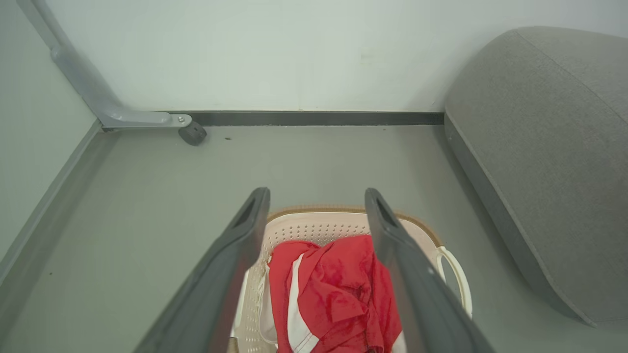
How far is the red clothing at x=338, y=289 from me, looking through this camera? The depth is 0.373 m.
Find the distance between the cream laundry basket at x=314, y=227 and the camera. About 0.411 m from the camera.
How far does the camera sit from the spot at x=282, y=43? About 0.515 m.
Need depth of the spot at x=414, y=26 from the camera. 0.505 m.
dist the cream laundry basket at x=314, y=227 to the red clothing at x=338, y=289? 0.105 m or so.
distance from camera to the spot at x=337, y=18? About 0.482 m from the camera.
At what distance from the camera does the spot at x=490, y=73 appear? It's about 0.501 m away.
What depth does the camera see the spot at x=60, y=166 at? I'd say 0.456 m.
